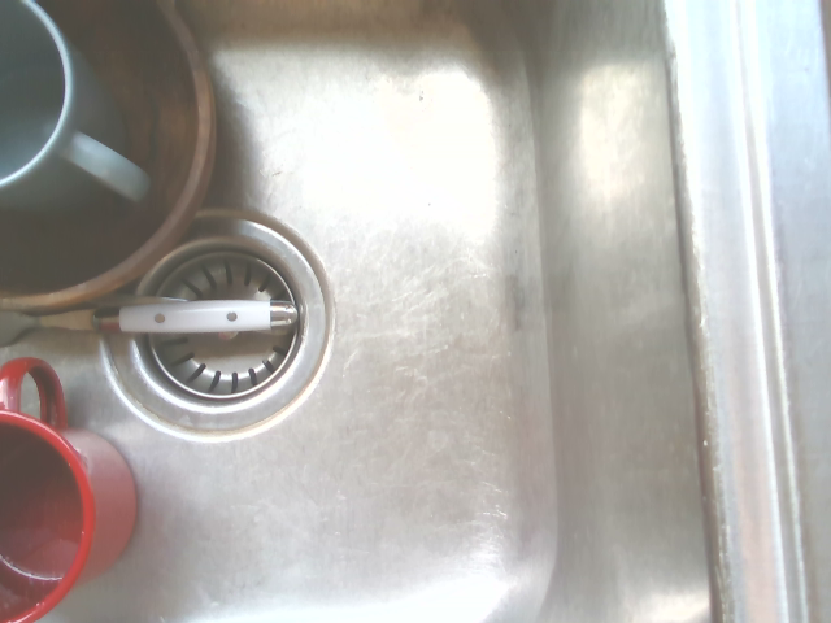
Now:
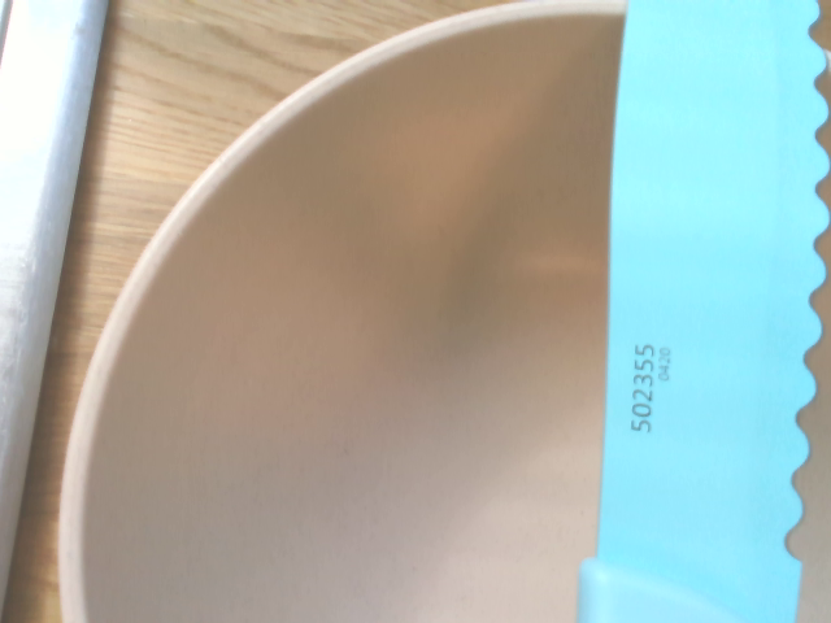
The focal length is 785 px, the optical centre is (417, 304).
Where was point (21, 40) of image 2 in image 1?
out of view
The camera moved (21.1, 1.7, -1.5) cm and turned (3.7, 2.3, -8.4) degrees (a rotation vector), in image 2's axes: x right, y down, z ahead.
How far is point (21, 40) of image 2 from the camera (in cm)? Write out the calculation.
Match in image 1: out of view, so can't triangulate
Estimated depth ≈ 25.5 cm
